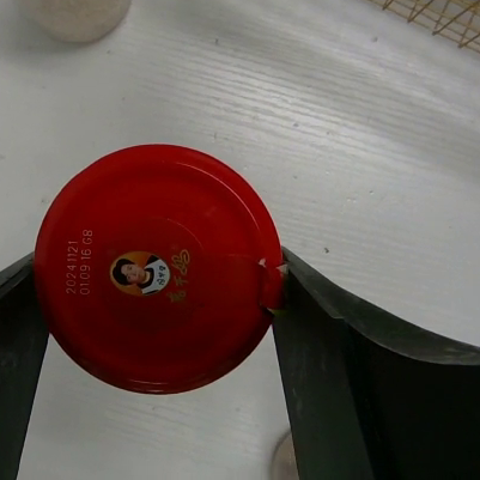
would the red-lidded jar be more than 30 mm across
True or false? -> True.
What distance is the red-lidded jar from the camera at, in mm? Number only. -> 123
